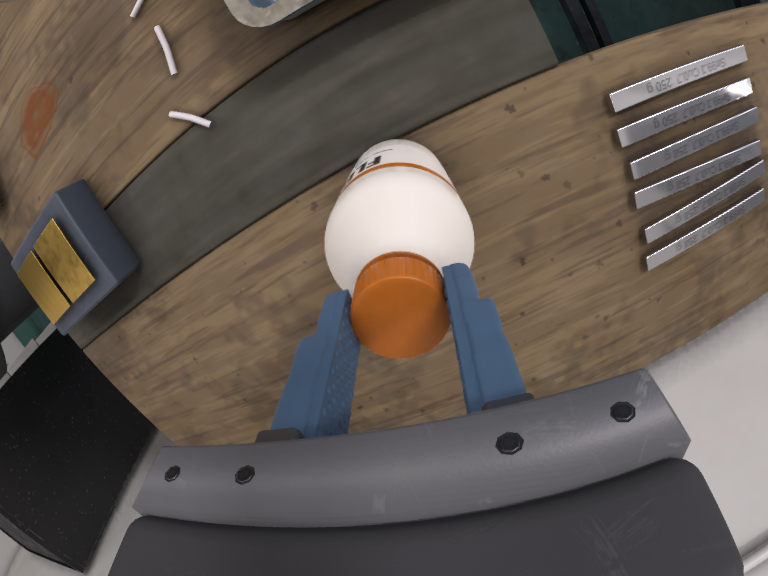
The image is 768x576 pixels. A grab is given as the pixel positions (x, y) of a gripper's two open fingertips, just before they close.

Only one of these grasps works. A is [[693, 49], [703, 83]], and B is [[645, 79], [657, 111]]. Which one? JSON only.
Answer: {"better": "A", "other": "finger_hits_object"}

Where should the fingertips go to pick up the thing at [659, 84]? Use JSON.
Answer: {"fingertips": [[669, 59], [681, 91]]}

